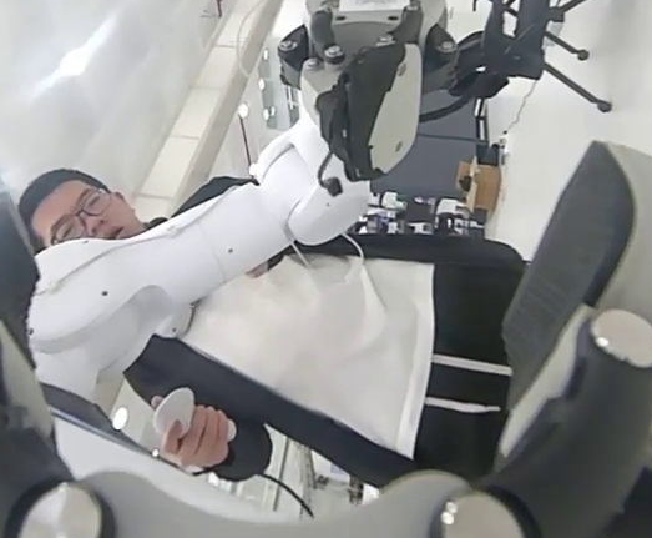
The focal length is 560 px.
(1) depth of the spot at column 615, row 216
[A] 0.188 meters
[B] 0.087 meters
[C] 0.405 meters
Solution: B
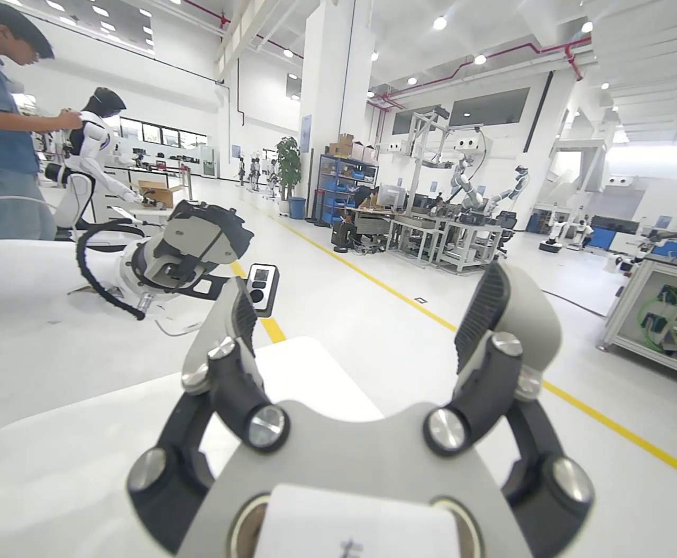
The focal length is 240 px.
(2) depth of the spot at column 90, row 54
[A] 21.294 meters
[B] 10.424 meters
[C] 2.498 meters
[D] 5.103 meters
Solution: D
